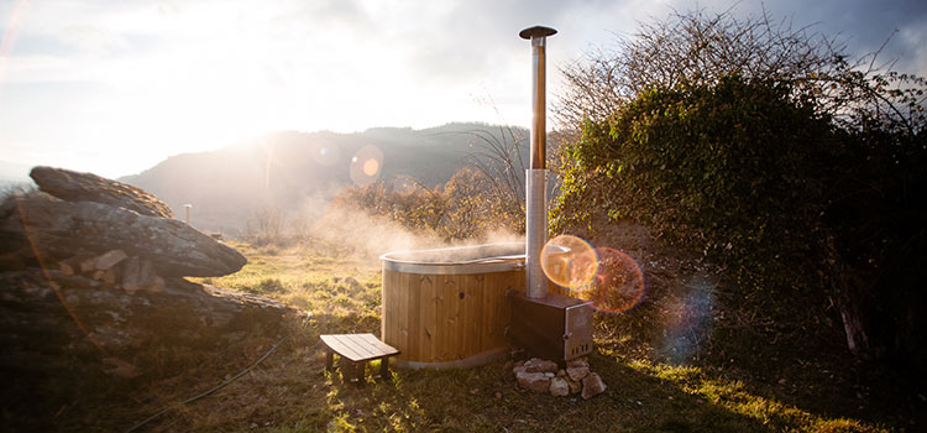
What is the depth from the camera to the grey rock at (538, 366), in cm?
408.0
